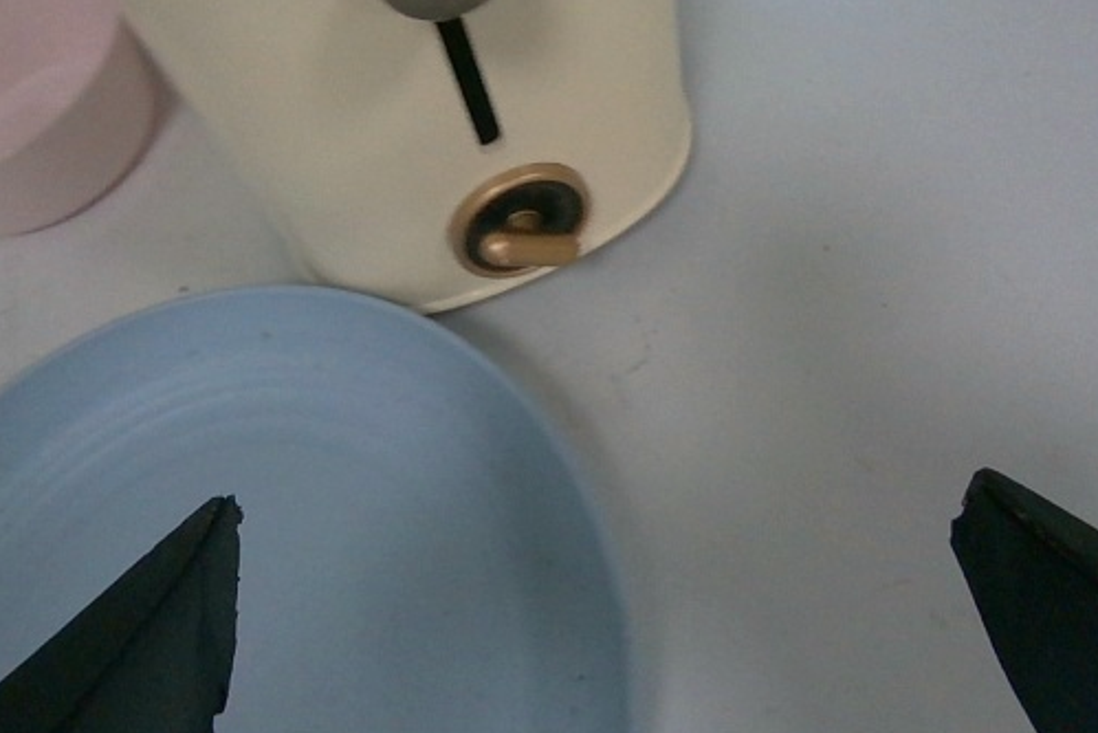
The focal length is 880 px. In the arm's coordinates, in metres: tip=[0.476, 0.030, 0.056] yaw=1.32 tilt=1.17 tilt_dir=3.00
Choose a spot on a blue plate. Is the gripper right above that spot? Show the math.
Blue plate: at (432, 657)
Spot straight below the gripper: (661, 725)
Error right in the picture ≈ -0.054 m
Error up in the picture ≈ 0.016 m
Picture right, in the arm's axes = (cos(yaw), sin(yaw)) = (cos(1.32), sin(1.32)) = (0.248, 0.969)
Picture up, in the arm's axes = (-sin(yaw), cos(yaw)) = (-0.969, 0.248)
Move = error right * picture right + error up * picture up = -0.054 * (0.248, 0.969) + 0.016 * (-0.969, 0.248) = (-0.029, -0.048) m
Target = tip + move = (0.476, 0.030) + (-0.029, -0.048) = (0.447, -0.018) m
Length of the move = sqrt((-0.029)^2 + (-0.048)^2) = 0.056 m
Lined up (within 0.02 m)? 0.056 >= 0.02, so no
